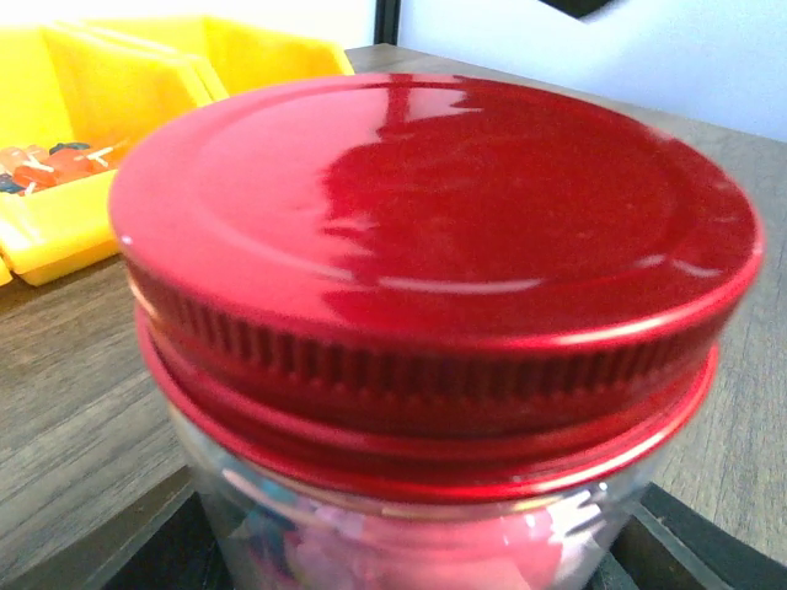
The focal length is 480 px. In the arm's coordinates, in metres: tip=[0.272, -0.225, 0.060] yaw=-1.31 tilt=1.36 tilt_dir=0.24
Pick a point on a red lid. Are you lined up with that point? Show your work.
Red lid: at (422, 273)
Spot straight below the gripper: (401, 474)
Error right in the image ~ -0.005 m (measured parallel to the ground, though from here the point appears right of the landing spot)
Error up in the image ~ -0.018 m (measured parallel to the ground, though from here the point appears above the landing spot)
Image right, in the arm's axes = (cos(yaw), sin(yaw)) = (cos(-1.31), sin(-1.31)) = (0.258, -0.966)
Image up, in the arm's axes = (-sin(yaw), cos(yaw)) = (0.966, 0.258)
Move = error right * image right + error up * image up = -0.005 * (0.258, -0.966) + (-0.018) * (0.966, 0.258) = (-0.019, 0.000) m
Goal = tip + move = (0.272, -0.225) + (-0.019, 0.000) = (0.253, -0.225) m
Length of the move = sqrt((-0.019)**2 + 0.000**2) = 0.019 m
Lined up (within 0.02 m)? 0.019 < 0.02, so yes
